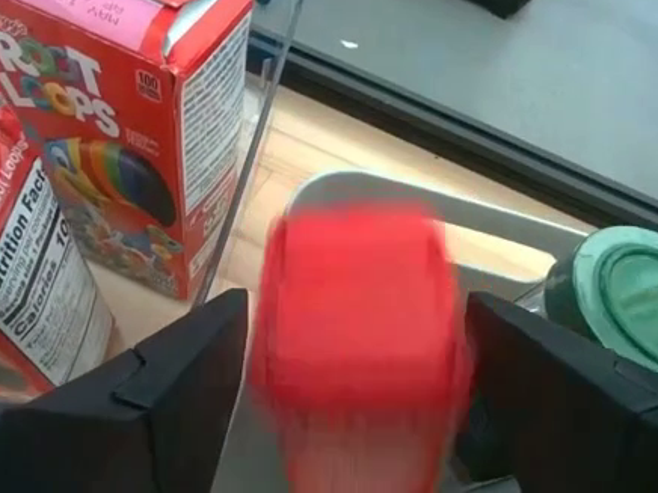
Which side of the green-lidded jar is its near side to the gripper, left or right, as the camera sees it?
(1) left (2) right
(1) left

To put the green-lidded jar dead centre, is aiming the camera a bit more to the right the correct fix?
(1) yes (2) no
(1) yes

